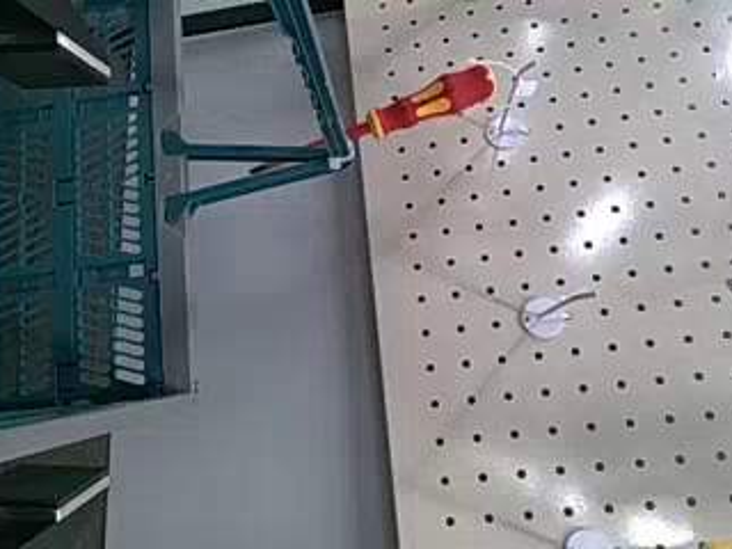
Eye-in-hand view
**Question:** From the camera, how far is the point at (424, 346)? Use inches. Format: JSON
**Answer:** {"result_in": 16.2}

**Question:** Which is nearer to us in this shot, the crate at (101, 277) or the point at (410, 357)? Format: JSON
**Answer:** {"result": "crate at (101, 277)"}

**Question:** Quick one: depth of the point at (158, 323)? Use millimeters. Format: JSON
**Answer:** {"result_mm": 304}

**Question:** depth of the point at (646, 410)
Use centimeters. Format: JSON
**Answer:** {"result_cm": 38.0}

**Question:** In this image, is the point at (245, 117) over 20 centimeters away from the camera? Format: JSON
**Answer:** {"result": true}

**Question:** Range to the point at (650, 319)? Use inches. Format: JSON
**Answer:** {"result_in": 15.7}

